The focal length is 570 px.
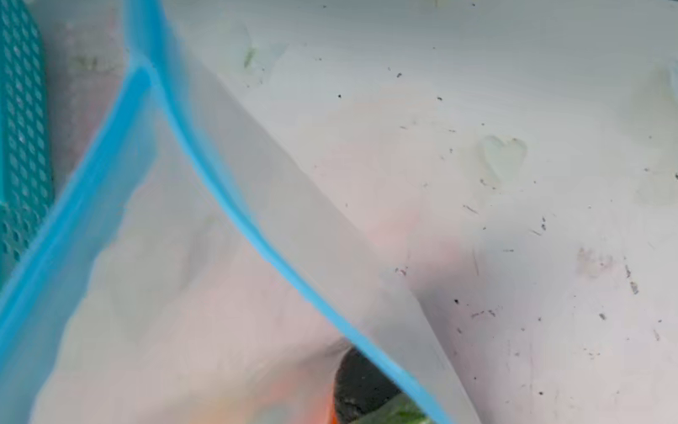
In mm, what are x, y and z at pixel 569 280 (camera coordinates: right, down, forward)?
(166, 44, 392)

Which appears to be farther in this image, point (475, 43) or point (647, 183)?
point (475, 43)

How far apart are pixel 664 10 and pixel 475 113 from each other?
0.590ft

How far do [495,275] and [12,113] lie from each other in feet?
1.005

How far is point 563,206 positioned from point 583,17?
0.497 ft

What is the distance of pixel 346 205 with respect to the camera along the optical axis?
0.441m

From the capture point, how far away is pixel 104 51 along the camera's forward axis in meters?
0.512

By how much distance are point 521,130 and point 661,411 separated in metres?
0.225

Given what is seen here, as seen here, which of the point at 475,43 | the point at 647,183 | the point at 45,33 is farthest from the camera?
the point at 45,33

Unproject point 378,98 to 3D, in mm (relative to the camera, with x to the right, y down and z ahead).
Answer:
(35, -77, 464)

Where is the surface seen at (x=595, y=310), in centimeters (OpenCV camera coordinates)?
(18.3, 6.3, 38.1)

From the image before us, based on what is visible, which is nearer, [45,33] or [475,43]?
[475,43]

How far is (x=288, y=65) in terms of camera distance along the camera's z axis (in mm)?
485

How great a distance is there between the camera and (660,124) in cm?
41.8

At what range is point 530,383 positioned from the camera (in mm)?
374

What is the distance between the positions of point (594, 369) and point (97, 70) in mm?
409

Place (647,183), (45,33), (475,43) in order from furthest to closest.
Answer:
(45,33)
(475,43)
(647,183)

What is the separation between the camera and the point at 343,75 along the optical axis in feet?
1.559

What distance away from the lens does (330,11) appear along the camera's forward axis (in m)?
0.494

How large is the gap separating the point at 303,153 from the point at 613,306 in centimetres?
25.1

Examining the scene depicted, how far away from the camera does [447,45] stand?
1.539 ft

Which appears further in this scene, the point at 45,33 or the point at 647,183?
the point at 45,33

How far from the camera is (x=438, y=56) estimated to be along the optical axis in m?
0.467
